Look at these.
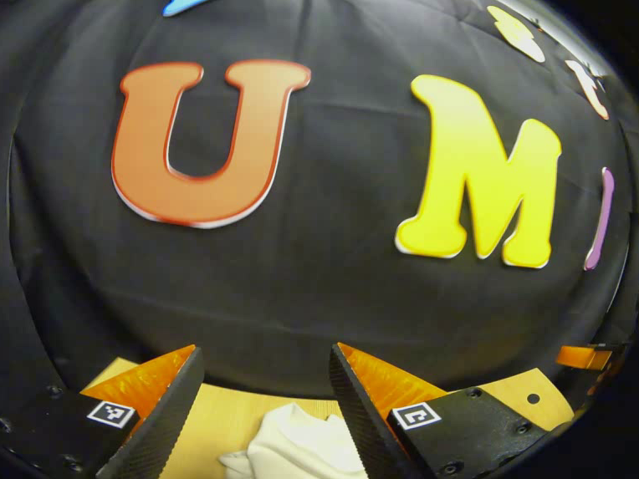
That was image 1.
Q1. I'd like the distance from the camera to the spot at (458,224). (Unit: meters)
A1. 0.346 m

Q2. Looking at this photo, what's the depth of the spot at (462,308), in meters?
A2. 0.380 m

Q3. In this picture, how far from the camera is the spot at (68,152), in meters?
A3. 0.251 m

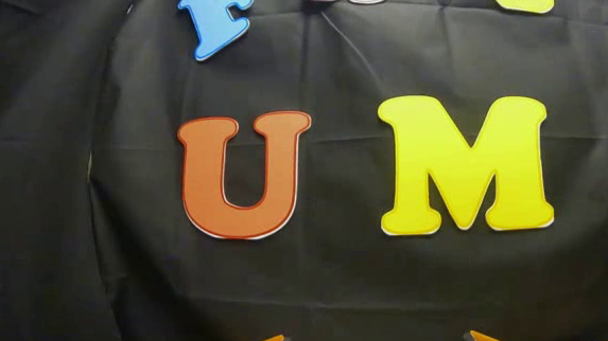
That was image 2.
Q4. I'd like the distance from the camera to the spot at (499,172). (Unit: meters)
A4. 0.571 m

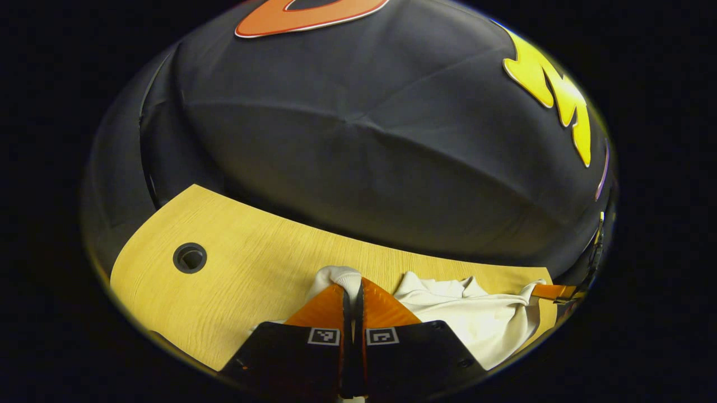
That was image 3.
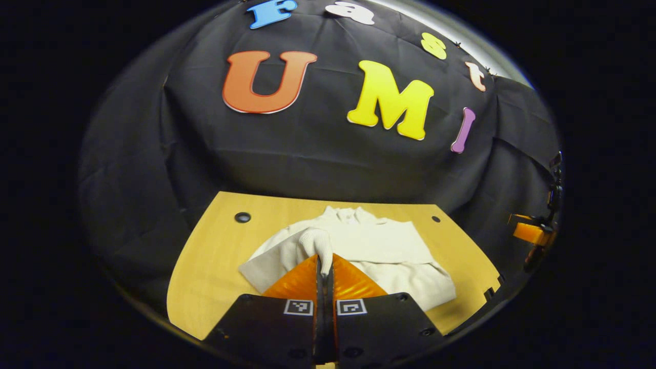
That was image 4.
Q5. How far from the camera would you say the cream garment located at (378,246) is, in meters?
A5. 0.439 m

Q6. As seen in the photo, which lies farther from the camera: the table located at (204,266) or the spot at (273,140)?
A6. the spot at (273,140)

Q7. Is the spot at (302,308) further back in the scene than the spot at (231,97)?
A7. no

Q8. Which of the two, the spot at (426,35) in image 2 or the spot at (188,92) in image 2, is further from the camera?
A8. the spot at (188,92) in image 2

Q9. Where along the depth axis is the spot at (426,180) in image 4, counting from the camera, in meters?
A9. 0.706 m

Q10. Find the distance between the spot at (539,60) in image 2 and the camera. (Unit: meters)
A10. 0.579 m

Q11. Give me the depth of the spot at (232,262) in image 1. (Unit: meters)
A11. 0.335 m

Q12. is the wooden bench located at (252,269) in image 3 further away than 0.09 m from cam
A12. yes

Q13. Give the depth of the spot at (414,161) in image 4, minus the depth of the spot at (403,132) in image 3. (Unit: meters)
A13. 0.455 m

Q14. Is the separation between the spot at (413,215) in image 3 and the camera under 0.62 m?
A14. yes

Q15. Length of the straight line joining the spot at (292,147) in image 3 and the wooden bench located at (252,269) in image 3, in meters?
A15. 0.203 m

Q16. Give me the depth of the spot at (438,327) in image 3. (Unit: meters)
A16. 0.061 m

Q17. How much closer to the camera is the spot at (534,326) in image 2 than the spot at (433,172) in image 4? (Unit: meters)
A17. 0.180 m

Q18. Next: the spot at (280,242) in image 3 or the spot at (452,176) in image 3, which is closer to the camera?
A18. the spot at (452,176) in image 3

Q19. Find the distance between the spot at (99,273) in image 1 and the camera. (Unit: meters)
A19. 0.318 m

